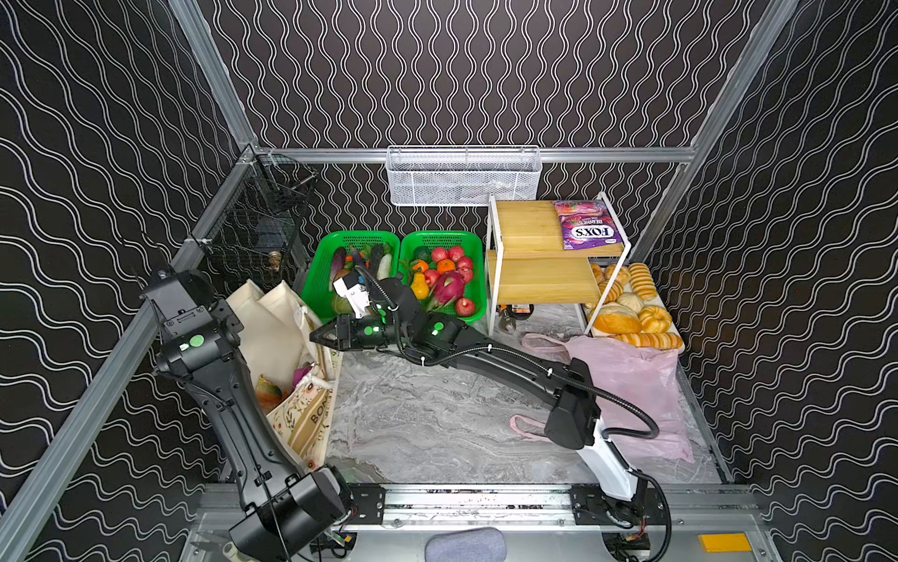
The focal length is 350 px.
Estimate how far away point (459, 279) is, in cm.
106.7
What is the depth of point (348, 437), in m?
0.85
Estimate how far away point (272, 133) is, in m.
0.92
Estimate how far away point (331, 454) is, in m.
0.83
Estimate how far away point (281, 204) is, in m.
0.94
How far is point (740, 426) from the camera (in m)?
0.80
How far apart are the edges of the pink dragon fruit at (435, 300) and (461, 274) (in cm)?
11.4
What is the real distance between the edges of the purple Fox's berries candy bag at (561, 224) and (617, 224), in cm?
12.5
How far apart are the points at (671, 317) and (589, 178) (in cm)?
47.6
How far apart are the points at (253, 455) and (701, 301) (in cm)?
104.5
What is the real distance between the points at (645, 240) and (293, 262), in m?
1.21
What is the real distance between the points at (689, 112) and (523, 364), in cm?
82.6
